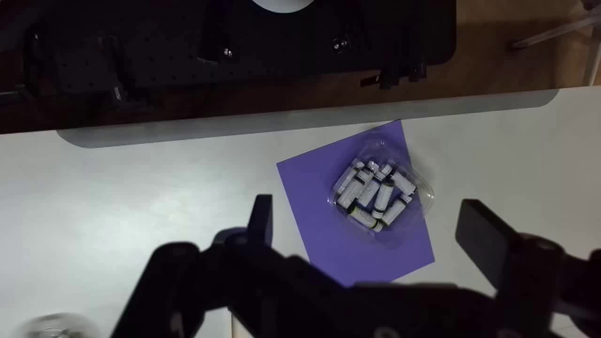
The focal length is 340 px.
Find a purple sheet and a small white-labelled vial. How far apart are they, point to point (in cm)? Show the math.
Purple sheet: pixel (355, 259), depth ≈ 71.1 cm
Small white-labelled vial: pixel (385, 193), depth ≈ 65.9 cm
Difference in the image plane ≈ 14.9 cm
Depth difference = 71.1 - 65.9 = 5.2 cm
Total distance = sqrt(difference in the image plane^2 + depth difference^2) = sqrt(14.9^2 + 5.2^2) = 15.8 cm
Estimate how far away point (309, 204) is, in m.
0.669
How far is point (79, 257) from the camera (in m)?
0.598
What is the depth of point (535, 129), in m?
0.755
